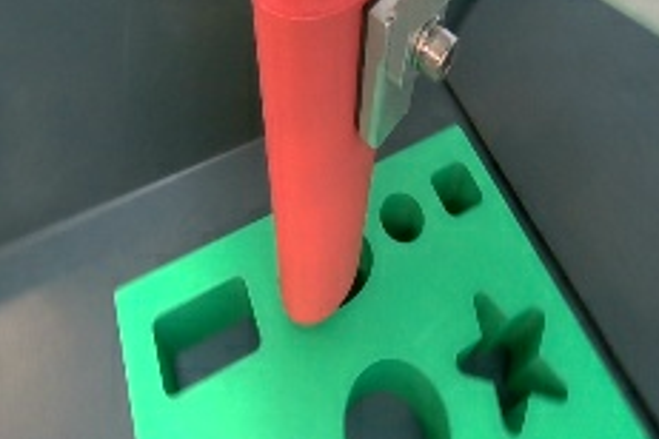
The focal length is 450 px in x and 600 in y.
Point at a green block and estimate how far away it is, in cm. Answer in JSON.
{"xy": [455, 314], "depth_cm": 24.5}
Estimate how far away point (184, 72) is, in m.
0.30
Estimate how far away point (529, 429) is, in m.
0.22
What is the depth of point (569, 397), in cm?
22.6
